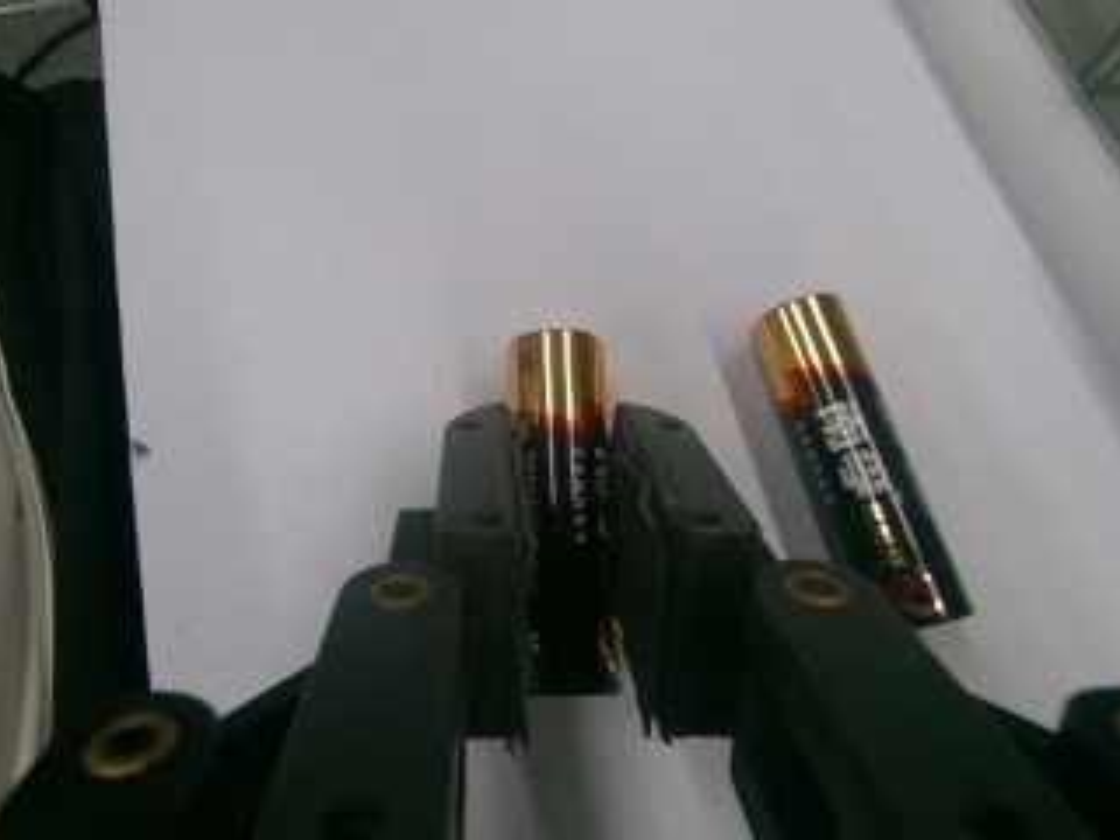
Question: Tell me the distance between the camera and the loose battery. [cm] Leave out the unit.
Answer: 10.4

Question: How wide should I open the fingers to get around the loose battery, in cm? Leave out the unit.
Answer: 1.4

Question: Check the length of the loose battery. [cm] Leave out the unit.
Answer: 4.8

